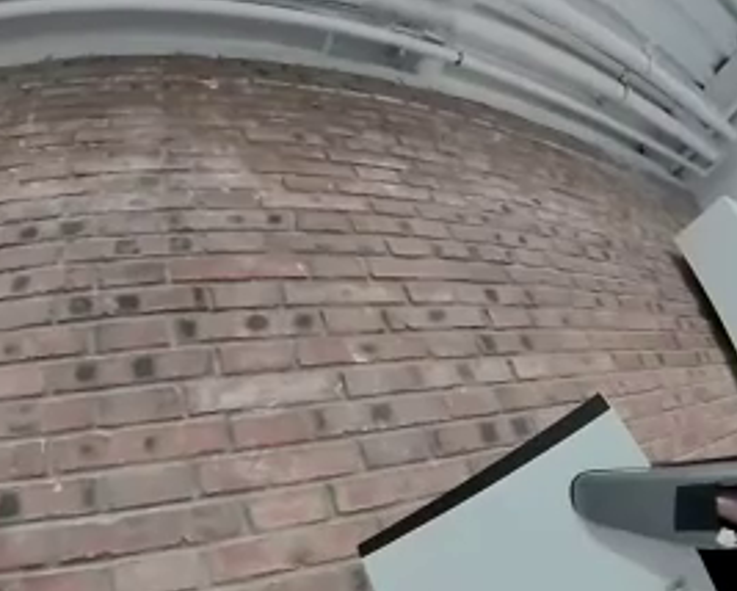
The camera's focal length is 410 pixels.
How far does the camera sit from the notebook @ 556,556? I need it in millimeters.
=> Approximately 188 mm.
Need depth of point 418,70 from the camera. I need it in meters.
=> The depth is 1.617 m.
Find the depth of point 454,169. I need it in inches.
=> It's about 47.8 in away.
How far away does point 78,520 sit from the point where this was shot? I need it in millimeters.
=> Roughly 386 mm from the viewpoint.
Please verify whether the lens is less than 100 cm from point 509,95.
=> No
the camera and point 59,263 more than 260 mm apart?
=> Yes
